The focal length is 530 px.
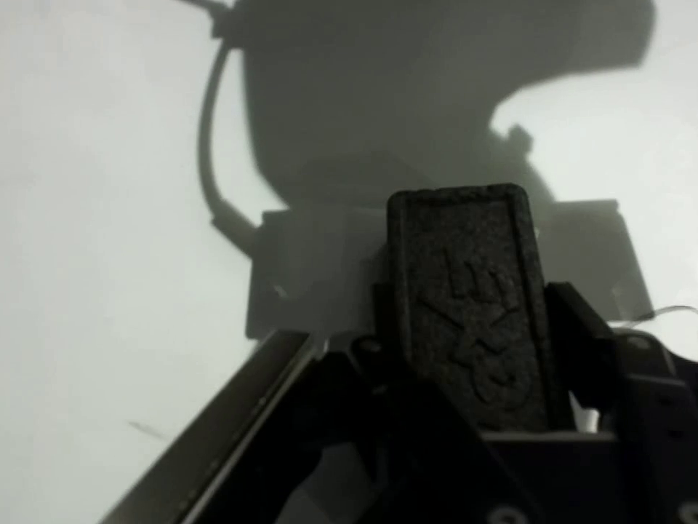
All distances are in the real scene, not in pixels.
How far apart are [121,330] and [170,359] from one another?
2.2 cm

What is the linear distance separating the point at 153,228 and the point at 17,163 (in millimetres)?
70

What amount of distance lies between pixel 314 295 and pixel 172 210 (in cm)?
7.0

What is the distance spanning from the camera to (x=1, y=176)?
23.0 centimetres

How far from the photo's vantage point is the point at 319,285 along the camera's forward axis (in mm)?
203

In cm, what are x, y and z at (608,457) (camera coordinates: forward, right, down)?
(8.9, 4.5, 3.4)

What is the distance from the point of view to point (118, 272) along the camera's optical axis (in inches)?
8.13

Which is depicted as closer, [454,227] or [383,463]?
[383,463]

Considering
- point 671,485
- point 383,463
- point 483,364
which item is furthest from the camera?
point 483,364

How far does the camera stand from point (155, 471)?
87mm

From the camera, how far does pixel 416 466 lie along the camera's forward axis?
81mm

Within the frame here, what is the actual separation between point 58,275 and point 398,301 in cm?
13.4

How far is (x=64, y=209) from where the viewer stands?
0.724ft

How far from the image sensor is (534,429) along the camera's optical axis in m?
0.139

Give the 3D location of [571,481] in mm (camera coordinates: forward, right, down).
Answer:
(84, 36, 35)

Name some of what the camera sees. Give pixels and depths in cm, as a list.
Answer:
- dark rectangular block (467,233): 16.8 cm

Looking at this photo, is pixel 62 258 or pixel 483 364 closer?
pixel 483 364

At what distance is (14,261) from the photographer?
20.7cm
